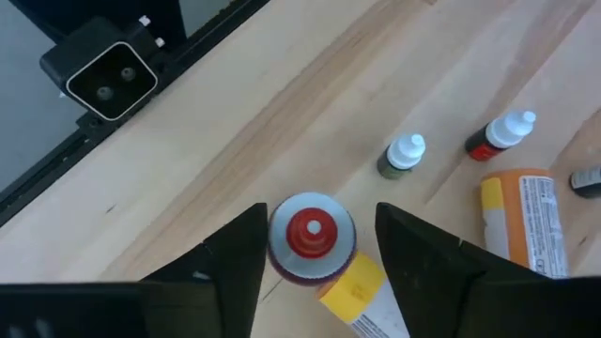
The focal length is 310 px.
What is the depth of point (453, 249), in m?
0.07
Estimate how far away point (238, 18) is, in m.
0.23
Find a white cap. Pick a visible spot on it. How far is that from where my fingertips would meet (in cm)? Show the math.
Where the fingertips would meet: pixel (330, 221), depth ≈ 10.9 cm
White cap: pixel (283, 238), depth ≈ 9.4 cm
Ahead = object depth − fingertip depth = 9.4 − 10.9 = -1.5 cm
Right of the fingertips ≈ -1.6 cm
Down from the fingertips ≈ 0.3 cm
Total distance = √(ahead² + right² + down²) = √((-1.5)² + (-1.6)² + 0.3²) = 2.2 cm
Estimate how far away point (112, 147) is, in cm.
20.5
